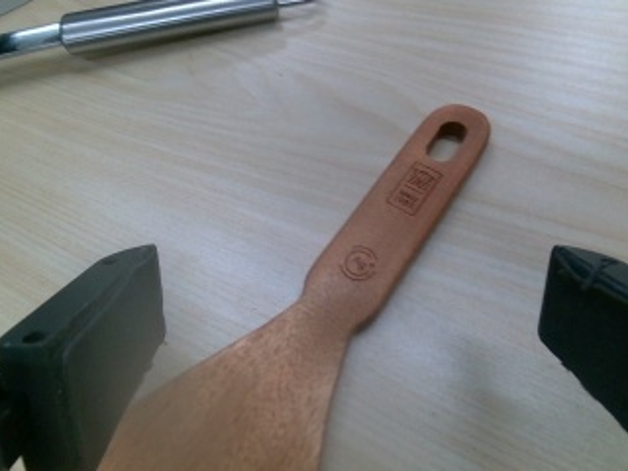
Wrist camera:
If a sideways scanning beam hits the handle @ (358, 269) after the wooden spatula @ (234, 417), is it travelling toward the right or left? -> Right
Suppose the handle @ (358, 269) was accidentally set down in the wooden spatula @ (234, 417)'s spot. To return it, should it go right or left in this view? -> Right
